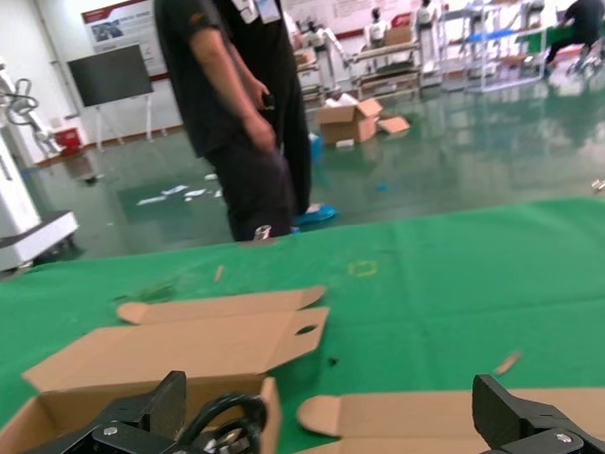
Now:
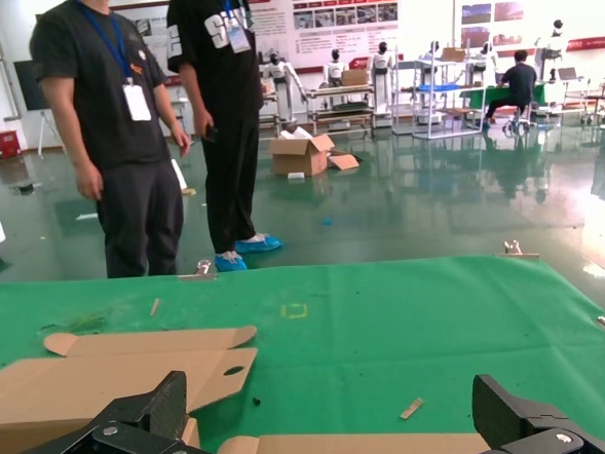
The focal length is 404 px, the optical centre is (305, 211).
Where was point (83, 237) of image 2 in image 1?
[146, 221]
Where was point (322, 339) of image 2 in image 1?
[396, 295]
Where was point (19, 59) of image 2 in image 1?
[71, 58]
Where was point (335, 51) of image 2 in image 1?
[375, 11]
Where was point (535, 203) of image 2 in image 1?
out of view
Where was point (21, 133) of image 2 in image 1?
[81, 129]
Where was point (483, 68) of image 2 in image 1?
[541, 7]
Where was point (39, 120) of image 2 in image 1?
[95, 116]
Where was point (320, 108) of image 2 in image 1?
[364, 72]
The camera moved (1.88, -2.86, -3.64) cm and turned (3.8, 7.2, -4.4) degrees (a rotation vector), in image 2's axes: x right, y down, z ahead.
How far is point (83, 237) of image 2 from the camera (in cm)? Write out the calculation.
In image 1: (146, 221)
Lens distortion: small
Without the rotation = (146, 221) rotated by (-3.8, -7.2, 4.4) degrees = (82, 234)
Shift in y = 234 − 237 = -3 px, too small to triangulate
Depth by eye ≈ 306.8 cm
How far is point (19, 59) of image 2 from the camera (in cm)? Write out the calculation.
In image 1: (71, 58)
Lens distortion: small
Without the rotation = (71, 58) rotated by (-3.8, -7.2, 4.4) degrees = (17, 56)
Shift in y = 56 − 59 = -3 px, too small to triangulate
Depth by eye ≈ 595.6 cm
